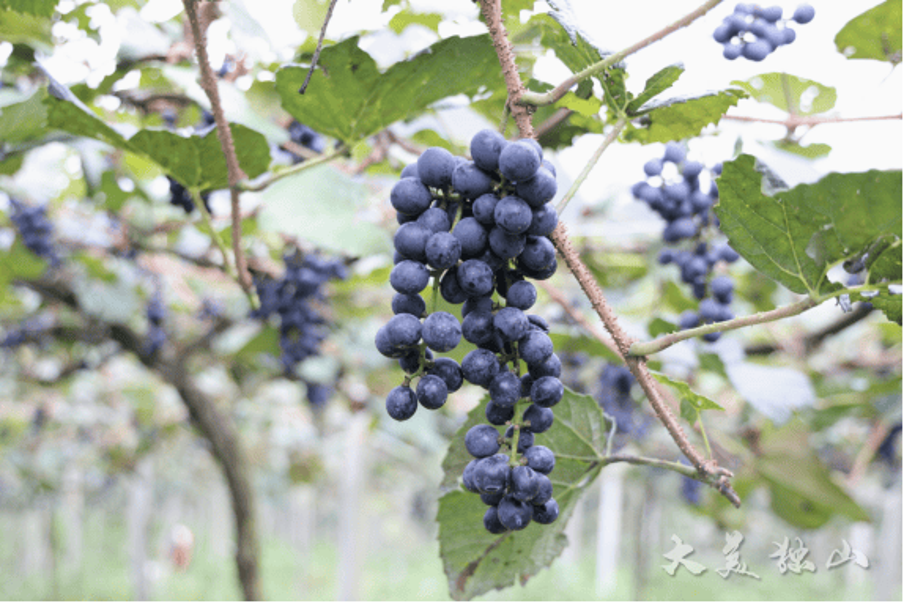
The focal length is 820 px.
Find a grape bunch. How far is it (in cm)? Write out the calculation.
Pixel: (496, 296)
Endpoints: (474, 136), (506, 529)
Apparent span = √((506 − 474)² + (529 − 136)²) = 394 px
Physical span ≈ 15.2 cm
Depth = focal length × physical span ÷ apparent span = 820 × 15.2 ÷ 394 = 31.6 cm
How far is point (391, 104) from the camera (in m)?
0.48
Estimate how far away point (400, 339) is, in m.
0.31
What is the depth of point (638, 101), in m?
0.38
